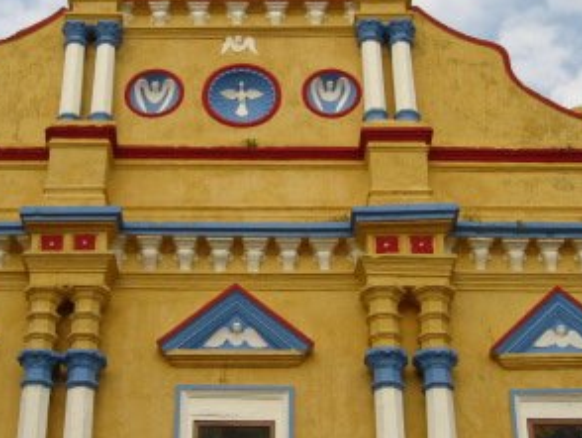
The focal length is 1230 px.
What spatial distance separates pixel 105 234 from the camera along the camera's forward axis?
1378cm

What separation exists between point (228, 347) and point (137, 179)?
253 centimetres

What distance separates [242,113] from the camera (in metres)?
15.4

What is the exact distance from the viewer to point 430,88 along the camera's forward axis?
15.7 metres

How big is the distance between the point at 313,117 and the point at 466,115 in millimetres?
1899

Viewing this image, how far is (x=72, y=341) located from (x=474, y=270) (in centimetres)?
460

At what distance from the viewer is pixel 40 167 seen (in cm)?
1473

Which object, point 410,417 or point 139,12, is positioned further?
point 139,12

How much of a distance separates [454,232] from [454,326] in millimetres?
1102

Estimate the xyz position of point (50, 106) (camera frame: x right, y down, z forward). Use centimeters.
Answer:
(-304, -143, 1537)

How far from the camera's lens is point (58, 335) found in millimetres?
13361

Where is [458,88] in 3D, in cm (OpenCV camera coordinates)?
(210, -165, 1575)

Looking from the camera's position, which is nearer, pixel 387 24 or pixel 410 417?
pixel 410 417

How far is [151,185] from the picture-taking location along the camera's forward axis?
14696 mm

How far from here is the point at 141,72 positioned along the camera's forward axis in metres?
15.7

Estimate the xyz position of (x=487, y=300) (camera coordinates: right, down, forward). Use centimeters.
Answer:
(220, 91, 1399)

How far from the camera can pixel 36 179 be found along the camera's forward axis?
1464 centimetres

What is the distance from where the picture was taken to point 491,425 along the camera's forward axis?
13250 mm

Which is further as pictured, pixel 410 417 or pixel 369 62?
pixel 369 62

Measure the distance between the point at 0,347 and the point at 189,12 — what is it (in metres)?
5.25

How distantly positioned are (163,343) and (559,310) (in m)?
4.41
